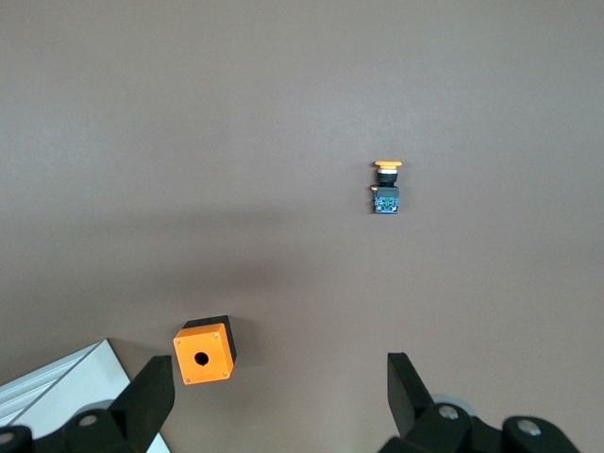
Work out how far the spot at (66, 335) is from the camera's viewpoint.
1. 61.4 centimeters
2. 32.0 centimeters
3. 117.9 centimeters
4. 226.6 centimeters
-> 1
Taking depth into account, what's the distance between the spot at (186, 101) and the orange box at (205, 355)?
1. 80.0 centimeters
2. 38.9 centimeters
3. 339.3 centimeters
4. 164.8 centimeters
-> 2
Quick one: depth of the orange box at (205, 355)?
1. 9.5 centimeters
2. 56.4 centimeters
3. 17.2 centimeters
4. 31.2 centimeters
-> 2
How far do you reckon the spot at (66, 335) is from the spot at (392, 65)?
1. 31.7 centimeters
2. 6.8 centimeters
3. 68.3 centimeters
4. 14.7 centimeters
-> 3
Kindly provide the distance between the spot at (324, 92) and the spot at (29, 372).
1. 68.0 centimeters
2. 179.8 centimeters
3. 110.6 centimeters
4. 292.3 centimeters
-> 1
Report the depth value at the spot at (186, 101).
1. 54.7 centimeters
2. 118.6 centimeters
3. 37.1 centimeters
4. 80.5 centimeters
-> 1
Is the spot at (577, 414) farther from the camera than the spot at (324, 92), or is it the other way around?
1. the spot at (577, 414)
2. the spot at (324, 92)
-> 1
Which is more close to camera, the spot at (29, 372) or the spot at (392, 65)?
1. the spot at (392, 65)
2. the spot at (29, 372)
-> 1
